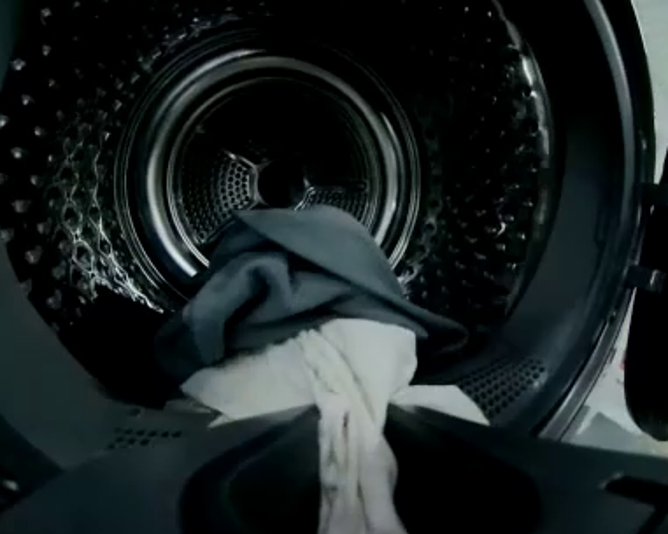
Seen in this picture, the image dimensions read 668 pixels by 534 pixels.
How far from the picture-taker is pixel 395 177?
54.8cm

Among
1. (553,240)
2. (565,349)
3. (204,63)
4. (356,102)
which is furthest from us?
(356,102)

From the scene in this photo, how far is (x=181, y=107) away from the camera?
0.404 metres

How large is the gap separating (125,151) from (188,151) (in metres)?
0.112

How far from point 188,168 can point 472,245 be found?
20.77 inches

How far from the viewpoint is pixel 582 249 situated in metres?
0.175

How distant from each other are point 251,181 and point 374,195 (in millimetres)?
257

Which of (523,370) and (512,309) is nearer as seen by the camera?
(523,370)

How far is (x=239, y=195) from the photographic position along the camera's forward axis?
49.0 cm

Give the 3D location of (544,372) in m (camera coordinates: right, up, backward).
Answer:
(0.169, -0.085, -0.167)

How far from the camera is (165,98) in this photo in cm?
38.1

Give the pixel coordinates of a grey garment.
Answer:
[290,279]

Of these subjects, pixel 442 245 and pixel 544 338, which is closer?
pixel 544 338

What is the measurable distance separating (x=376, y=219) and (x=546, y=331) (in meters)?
0.429

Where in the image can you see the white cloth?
[360, 464]

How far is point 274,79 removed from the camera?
44.3 cm

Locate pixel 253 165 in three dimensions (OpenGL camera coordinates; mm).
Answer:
(-154, 194, -481)

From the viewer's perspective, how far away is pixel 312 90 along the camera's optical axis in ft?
1.542

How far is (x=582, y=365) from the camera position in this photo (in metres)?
0.163
